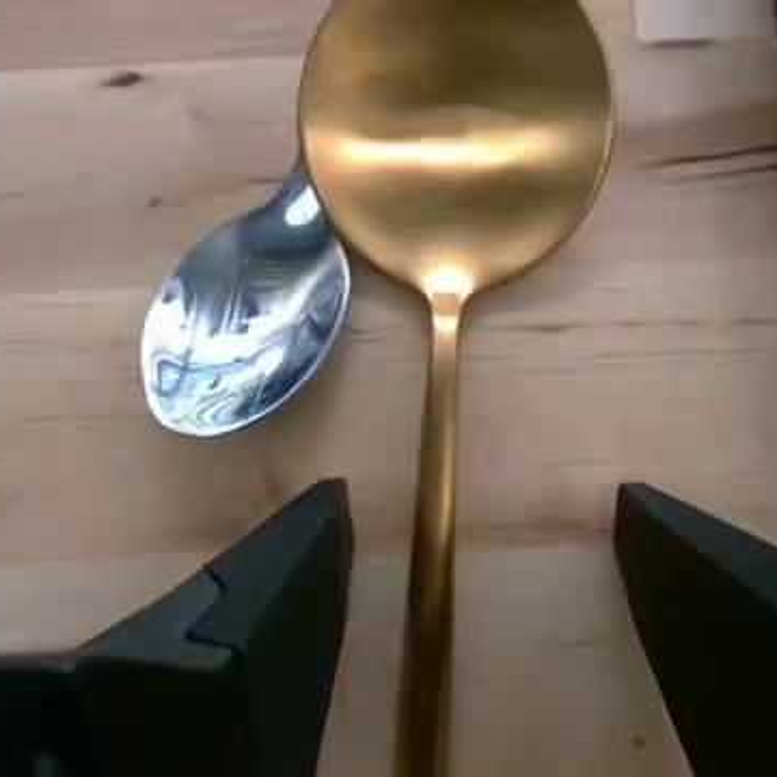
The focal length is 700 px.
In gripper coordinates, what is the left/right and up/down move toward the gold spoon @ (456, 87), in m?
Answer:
0.007 m to the left / 0.061 m up.
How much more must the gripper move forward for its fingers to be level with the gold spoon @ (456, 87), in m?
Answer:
0.024 m.
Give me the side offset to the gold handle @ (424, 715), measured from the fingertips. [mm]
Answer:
12 mm to the left.
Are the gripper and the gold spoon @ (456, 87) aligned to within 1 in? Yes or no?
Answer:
No.
